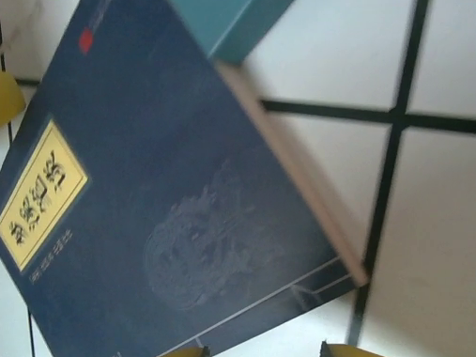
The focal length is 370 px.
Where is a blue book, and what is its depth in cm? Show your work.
Position in the image: (164, 186)
Edges: (58, 46), (228, 347)
Apparent size = sqrt((228 - 58)**2 + (347 - 46)**2) = 346 px
Real size ~ 13.1 cm
Distance = focal length * real size / apparent size = 370 * 13.1 / 346 = 14.0 cm
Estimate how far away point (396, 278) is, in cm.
10.1
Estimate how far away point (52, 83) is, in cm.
14.9
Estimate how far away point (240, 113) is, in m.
0.11
